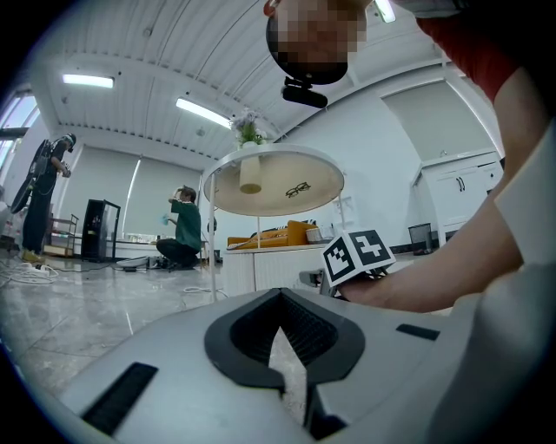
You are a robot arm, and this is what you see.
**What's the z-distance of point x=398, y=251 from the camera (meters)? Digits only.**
1.212

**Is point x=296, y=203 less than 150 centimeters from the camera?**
yes

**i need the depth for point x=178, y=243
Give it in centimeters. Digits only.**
133.5

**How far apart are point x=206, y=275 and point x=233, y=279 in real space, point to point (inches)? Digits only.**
37.3

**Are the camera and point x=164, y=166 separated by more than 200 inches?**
no

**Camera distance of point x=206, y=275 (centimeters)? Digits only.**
107.8

